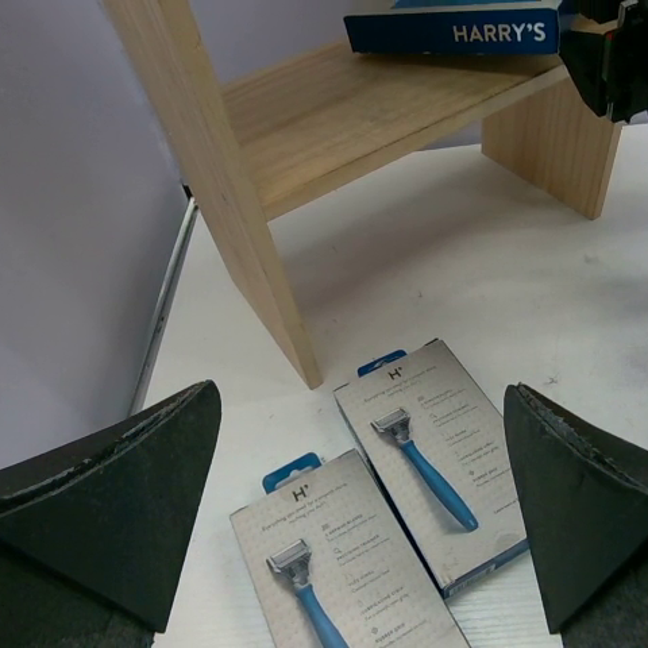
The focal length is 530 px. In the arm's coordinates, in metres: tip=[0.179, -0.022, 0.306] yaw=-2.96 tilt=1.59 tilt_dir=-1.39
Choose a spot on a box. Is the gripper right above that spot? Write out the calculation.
Box: pixel (458, 431)
Spot straight below the gripper: (422, 612)
Gap right in the image ≈ 0.033 m
Gap up in the image ≈ 0.132 m
Image right, in the arm's axes = (cos(yaw), sin(yaw)) = (cos(-2.96), sin(-2.96)) = (-0.984, -0.181)
Image up, in the arm's axes = (-sin(yaw), cos(yaw)) = (0.181, -0.984)
Move = gap right * image right + gap up * image up = 0.033 * (-0.984, -0.181) + 0.132 * (0.181, -0.984) = (-0.009, -0.136) m
Target = tip + move = (0.179, -0.022) + (-0.009, -0.136) = (0.170, -0.158) m
Length of the move = sqrt((-0.009)^2 + (-0.136)^2) = 0.136 m
Lined up (within 0.02 m)? 0.136 >= 0.02, so no
